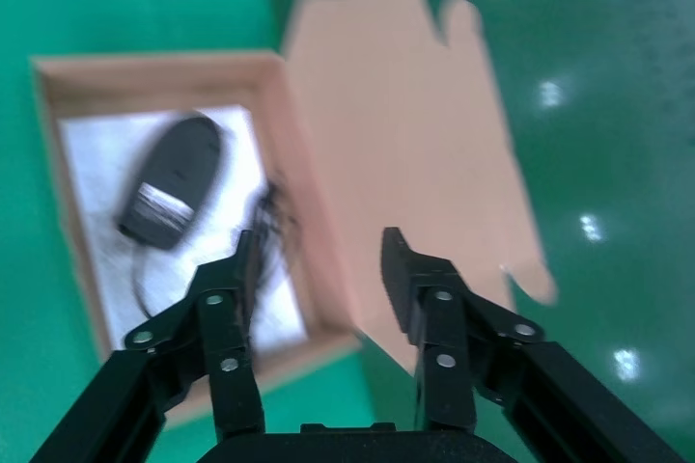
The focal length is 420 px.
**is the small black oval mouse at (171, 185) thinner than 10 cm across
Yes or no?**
yes

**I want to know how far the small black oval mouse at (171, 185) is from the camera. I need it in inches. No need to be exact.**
It's 12 in away.

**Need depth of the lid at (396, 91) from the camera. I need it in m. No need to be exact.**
The depth is 0.38 m.

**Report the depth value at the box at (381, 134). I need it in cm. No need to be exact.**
Estimated at 37 cm.

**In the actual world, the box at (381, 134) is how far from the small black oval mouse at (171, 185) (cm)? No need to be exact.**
My estimate is 19 cm.

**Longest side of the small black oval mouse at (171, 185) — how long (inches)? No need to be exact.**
Best guess, 4 in.

